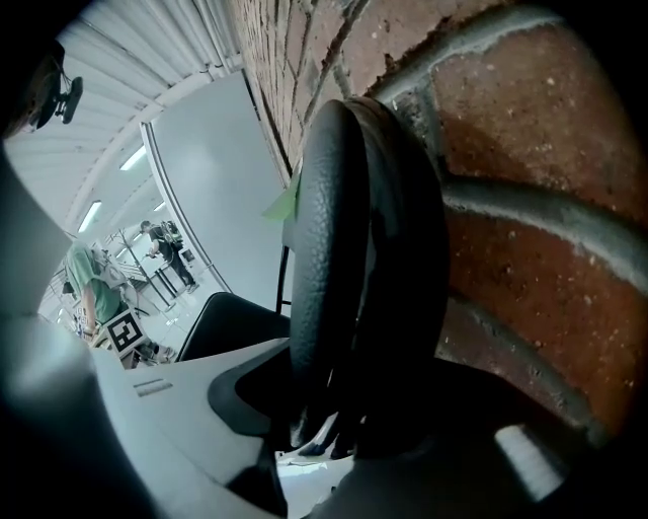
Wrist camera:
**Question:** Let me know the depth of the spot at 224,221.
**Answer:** 62.6 centimeters

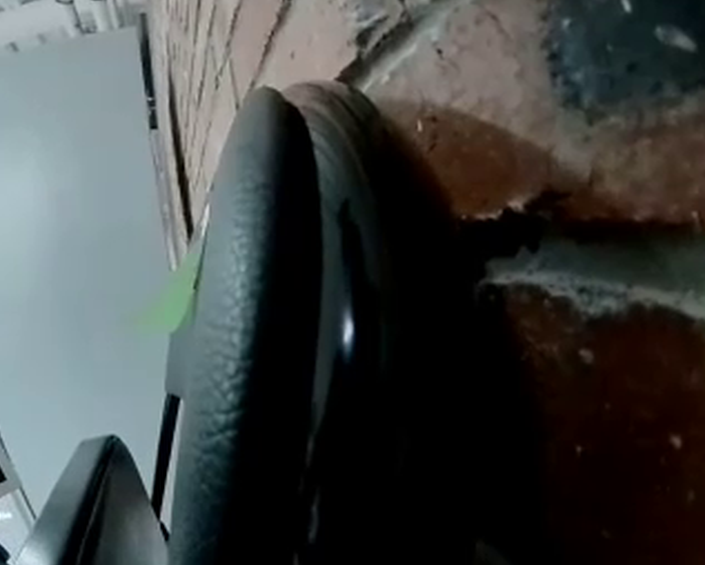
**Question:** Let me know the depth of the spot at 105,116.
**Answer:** 60.0 centimeters

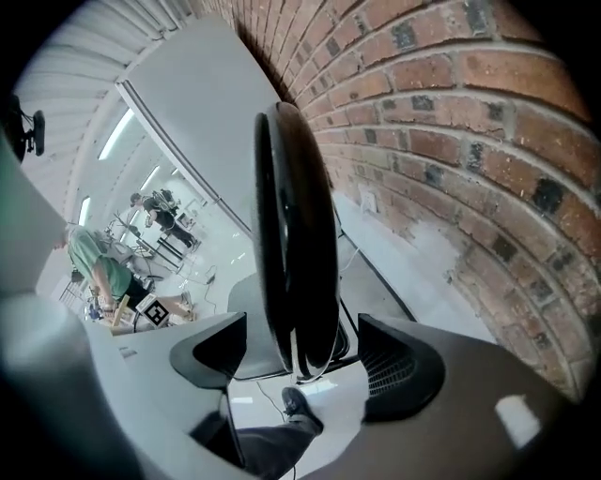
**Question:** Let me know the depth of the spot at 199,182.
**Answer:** 55.3 centimeters

